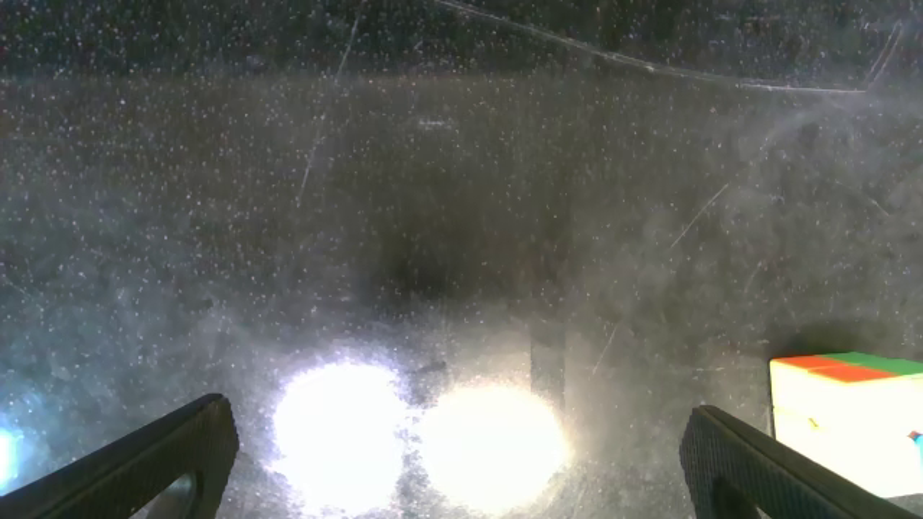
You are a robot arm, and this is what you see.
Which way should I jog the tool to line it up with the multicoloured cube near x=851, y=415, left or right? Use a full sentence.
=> With the gripper as reference, the multicoloured cube near x=851, y=415 sits to the right.
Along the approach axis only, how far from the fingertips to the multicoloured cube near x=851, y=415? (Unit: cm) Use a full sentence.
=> In the pointing direction, the distance still to close between the jaws and the multicoloured cube near x=851, y=415 is 7.7cm.
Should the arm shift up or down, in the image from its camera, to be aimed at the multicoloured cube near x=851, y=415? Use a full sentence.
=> In the wrist camera frame, the gripper points at the multicoloured cube near x=851, y=415 by going down.
